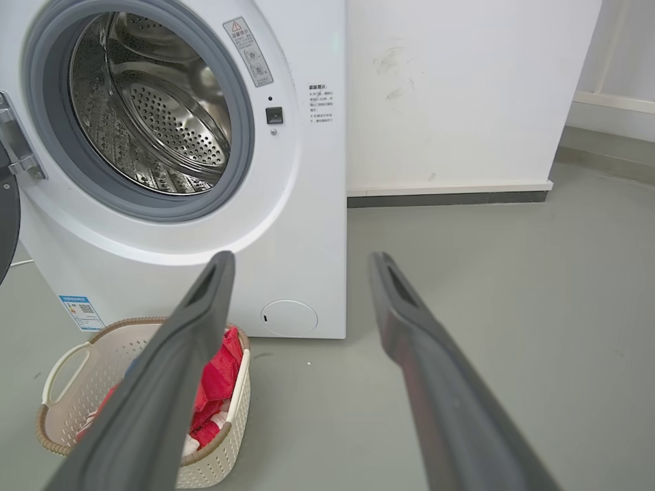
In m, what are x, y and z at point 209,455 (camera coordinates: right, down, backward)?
(-0.154, 0.274, -0.422)

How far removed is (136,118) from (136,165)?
142 millimetres

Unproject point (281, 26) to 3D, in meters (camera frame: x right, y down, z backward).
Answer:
(-0.053, -0.252, -0.376)

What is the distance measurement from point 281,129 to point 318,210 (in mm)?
130

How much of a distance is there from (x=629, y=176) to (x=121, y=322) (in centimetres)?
172.2

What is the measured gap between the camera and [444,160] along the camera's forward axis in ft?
3.592

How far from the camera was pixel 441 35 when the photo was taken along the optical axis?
0.895 metres

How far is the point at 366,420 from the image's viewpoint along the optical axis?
0.600 meters

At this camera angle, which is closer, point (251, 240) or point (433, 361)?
point (433, 361)

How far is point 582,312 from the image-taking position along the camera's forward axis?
0.787m

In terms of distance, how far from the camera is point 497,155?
1.092 m

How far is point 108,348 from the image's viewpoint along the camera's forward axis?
576 millimetres

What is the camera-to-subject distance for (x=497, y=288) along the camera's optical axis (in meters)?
0.861

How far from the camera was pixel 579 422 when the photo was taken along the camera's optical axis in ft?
1.944

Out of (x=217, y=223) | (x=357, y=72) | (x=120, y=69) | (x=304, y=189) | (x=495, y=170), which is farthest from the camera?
(x=495, y=170)

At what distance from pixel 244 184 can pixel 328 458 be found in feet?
1.527

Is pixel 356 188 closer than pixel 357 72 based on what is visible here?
No

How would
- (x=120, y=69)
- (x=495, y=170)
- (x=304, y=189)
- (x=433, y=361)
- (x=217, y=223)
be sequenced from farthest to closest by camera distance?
(x=495, y=170), (x=120, y=69), (x=217, y=223), (x=304, y=189), (x=433, y=361)

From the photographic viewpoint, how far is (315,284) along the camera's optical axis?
611 millimetres

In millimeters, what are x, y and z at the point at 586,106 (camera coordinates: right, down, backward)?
(1043, -564, -1415)

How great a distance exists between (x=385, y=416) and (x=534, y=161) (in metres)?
0.940

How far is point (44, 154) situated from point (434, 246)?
92.9cm

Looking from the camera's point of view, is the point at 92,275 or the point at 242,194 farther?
the point at 92,275
